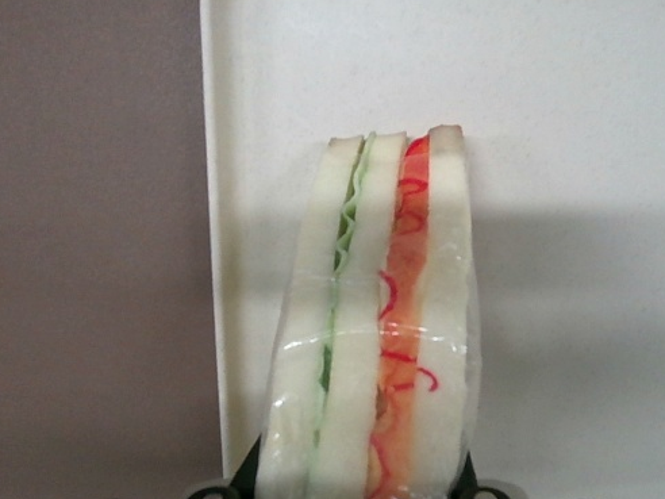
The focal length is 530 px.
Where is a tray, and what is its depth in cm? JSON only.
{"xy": [617, 156], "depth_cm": 18.7}
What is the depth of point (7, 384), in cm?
21.1
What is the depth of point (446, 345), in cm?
12.6
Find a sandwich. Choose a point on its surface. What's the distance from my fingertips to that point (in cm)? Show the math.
Where the fingertips would meet: pixel (366, 452), depth ~ 16.3 cm
Sandwich: pixel (373, 373), depth ~ 12.4 cm
Forward = object depth - fingertip depth = 12.4 - 16.3 = -3.9 cm
Right of the fingertips ~ 0.5 cm
Down from the fingertips ~ -3.1 cm
Distance = sqrt(forward**2 + right**2 + down**2) = sqrt((-3.9)**2 + 0.5**2 + (-3.1)**2) = 5.0 cm
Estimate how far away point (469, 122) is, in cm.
18.3
